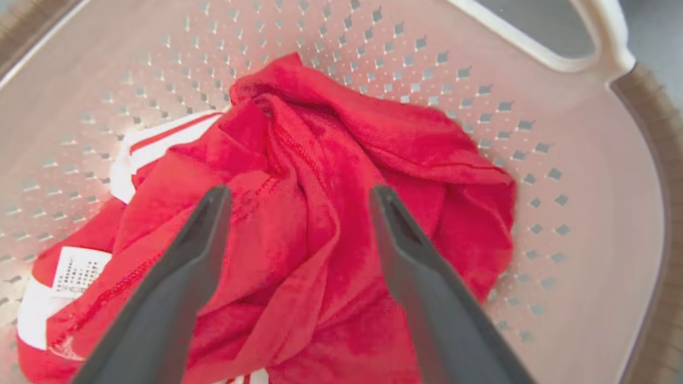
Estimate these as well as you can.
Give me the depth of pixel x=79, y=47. 13.5 cm
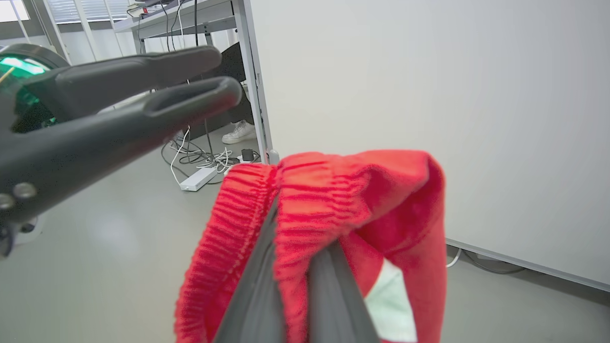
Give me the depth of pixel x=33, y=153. 6.6 cm
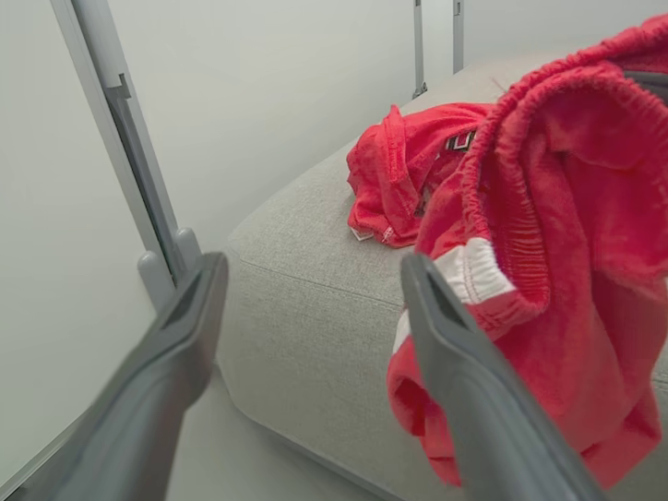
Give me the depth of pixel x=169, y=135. 70.2 cm
